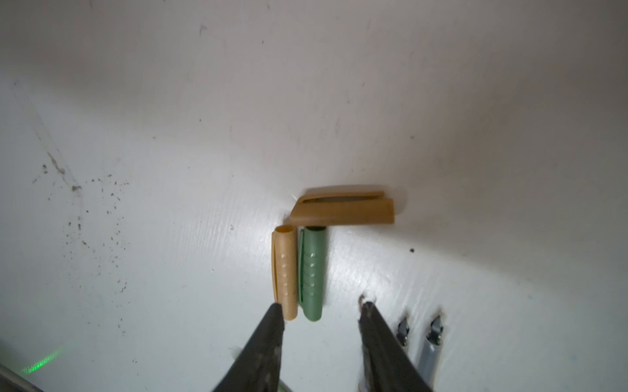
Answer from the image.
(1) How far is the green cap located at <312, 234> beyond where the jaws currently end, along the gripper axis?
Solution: About 1.5 in
